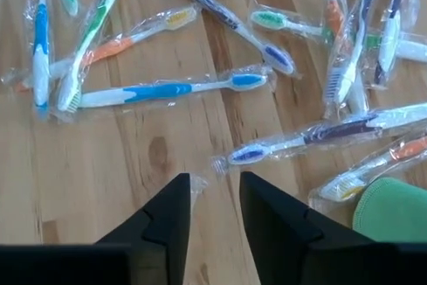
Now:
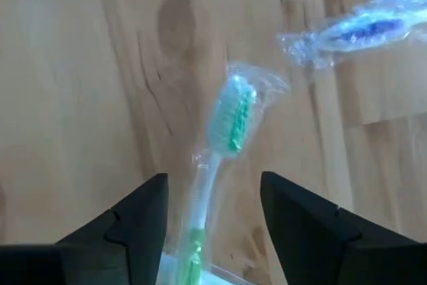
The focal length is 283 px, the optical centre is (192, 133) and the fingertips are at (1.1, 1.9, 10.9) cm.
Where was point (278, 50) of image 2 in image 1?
[209, 164]
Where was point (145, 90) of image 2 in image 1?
[141, 186]
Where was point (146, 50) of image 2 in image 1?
[142, 165]
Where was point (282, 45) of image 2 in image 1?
[211, 161]
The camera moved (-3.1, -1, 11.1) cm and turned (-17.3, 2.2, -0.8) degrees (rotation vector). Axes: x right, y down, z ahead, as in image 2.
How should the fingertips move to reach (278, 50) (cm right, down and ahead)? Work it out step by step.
Same point in image 1: (209, 164)
Lens distortion: small
Corrected for the turn = (209, 164) rotated by (17.3, -2.2, 0.8) degrees = (198, 78)
Parallax in x = 198 − 278 = -80 px
Pixels from centre = 198 − 192 = 6 px
Depth = (focal length × move right − pixels from centre × move ahead) / parallax = (283 × (-3.1) − 6 × 11.1) / (-80) = (-877.3 − 66.6) / (-80) = -943.9 / (-80) = 11.8 cm
Right of the camera = (x − centre x) × depth / focal length = (278 − 192) × 11.8 / 283 = 3.6 cm
Down from the camera = (y − centre y) × depth / focal length = (50 − 133) × 11.8 / 283 = -3.5 cm
Offset = (right, down, depth) − fingertips = (3.6, -3.5, 11.8) − (1.1, 1.9, 10.9) = (2.5, -5.4, 0.9) cm
Between the fingers? no
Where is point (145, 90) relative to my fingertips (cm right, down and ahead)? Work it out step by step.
Same point in image 1: (141, 186)
Lens distortion: small
Corrected for the turn = (141, 186) rotated by (17.3, -2.2, 0.8) degrees = (130, 99)
Parallax in x = 130 − 145 = -15 px
Pixels from centre = 130 − 192 = -62 px
Depth = (focal length × move right − pixels from centre × move ahead) / parallax = (283 × (-3.1) − (-62) × 11.1) / (-15) = (-877.3 − (-688.2)) / (-15) = -189.1 / (-15) = 12.6 cm
Right of the camera = (x − centre x) × depth / focal length = (145 − 192) × 12.6 / 283 = -2.1 cm
Down from the camera = (y − centre y) × depth / focal length = (90 − 133) × 12.6 / 283 = -1.9 cm
Offset = (right, down, depth) − fingertips = (-2.1, -1.9, 12.6) − (1.1, 1.9, 10.9) = (-3.2, -3.8, 1.7) cm
Between the fingers? no
